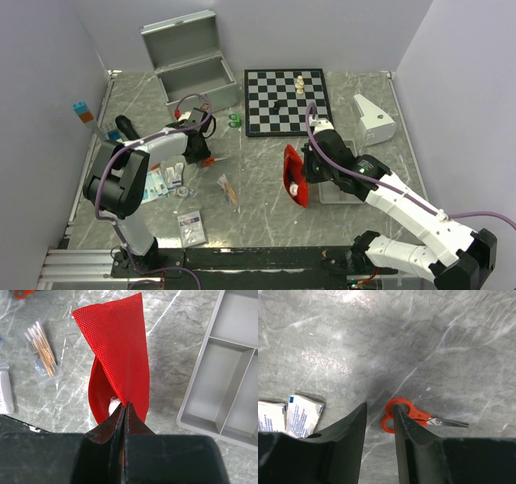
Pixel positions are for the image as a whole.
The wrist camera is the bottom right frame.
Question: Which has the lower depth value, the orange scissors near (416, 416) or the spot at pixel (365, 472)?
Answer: the orange scissors near (416, 416)

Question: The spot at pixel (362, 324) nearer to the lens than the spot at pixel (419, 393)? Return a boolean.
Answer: true

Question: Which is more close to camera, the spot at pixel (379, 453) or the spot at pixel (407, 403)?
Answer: the spot at pixel (407, 403)

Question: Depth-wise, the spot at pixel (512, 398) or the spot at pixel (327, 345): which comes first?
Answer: the spot at pixel (327, 345)

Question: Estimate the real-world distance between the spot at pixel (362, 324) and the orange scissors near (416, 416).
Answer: 9.7 cm

